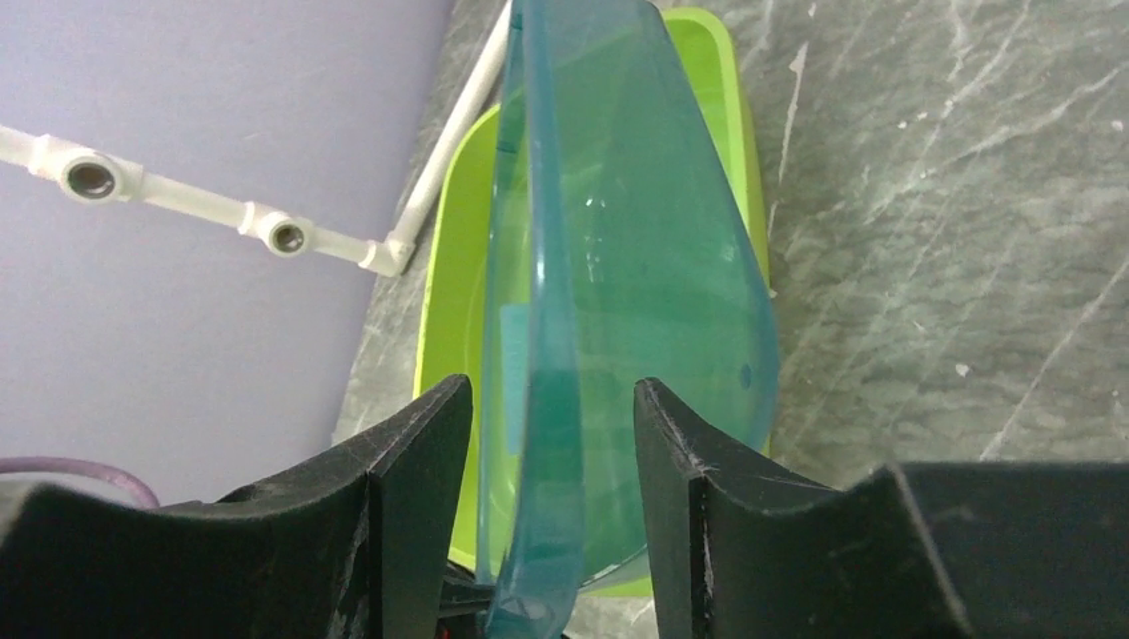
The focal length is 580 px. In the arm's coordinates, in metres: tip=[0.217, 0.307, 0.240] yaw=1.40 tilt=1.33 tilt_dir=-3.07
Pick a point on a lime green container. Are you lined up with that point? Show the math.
Lime green container: pixel (457, 273)
Going straight down, the gripper lands at: (864, 463)
Gap right in the image ≈ -0.271 m
Gap up in the image ≈ 0.169 m
Image right, in the arm's axes = (cos(yaw), sin(yaw)) = (cos(1.40), sin(1.40)) = (0.170, 0.985)
Image up, in the arm's axes = (-sin(yaw), cos(yaw)) = (-0.985, 0.170)
Move = gap right · image right + gap up · image up = -0.271 · (0.170, 0.985) + 0.169 · (-0.985, 0.170) = (-0.213, -0.238) m
Goal = tip + move = (0.217, 0.307) + (-0.213, -0.238) = (0.004, 0.069) m
Length of the move = √((-0.213)² + (-0.238)²) = 0.319 m
Lined up (within 0.02 m)? 0.319 ≥ 0.02, so no
